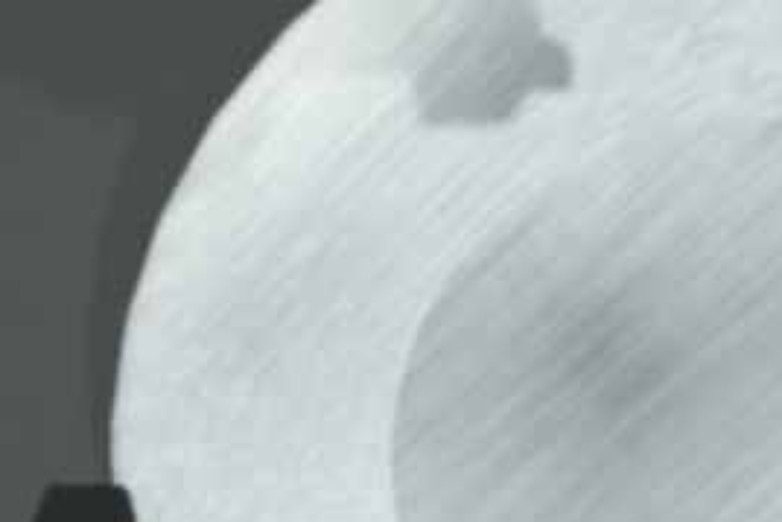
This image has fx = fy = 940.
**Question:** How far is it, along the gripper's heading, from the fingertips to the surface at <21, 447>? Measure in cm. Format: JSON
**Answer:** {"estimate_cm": 7.4}

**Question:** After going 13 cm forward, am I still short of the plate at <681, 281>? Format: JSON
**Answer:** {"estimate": false}

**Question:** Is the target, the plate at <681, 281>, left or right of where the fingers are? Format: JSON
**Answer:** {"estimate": "right"}

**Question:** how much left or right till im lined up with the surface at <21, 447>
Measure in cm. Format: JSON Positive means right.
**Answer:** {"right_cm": -10.4}

